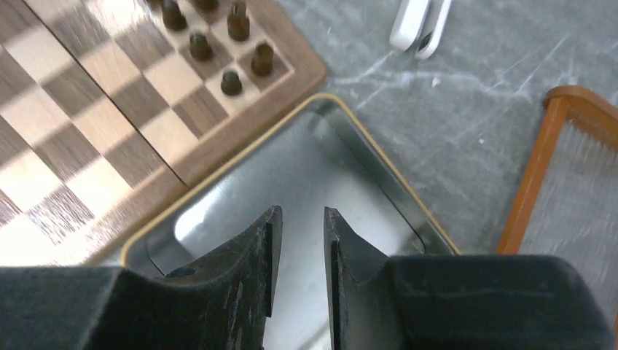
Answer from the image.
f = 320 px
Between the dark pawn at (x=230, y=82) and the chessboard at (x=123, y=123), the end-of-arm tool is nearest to the dark pawn.
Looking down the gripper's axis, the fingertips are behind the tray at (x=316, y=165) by 4 inches.
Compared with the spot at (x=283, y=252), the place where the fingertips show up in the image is higher.
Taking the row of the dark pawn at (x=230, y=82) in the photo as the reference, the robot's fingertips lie below it.
